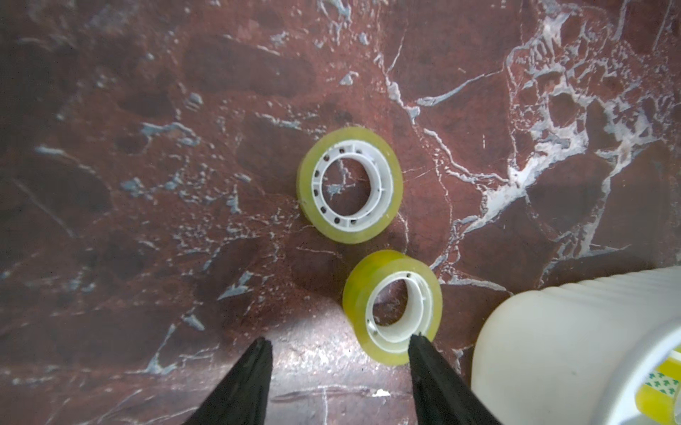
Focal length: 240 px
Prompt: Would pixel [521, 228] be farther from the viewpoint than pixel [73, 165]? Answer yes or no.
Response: yes

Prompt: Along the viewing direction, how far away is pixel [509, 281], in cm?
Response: 14.9 cm

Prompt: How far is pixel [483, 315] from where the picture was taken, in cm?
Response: 14.5 cm

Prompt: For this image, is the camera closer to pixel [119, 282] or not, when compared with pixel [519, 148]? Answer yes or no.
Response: yes

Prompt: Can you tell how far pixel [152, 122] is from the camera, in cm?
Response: 9.4 cm

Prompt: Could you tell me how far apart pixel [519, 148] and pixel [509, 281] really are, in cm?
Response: 7.7 cm

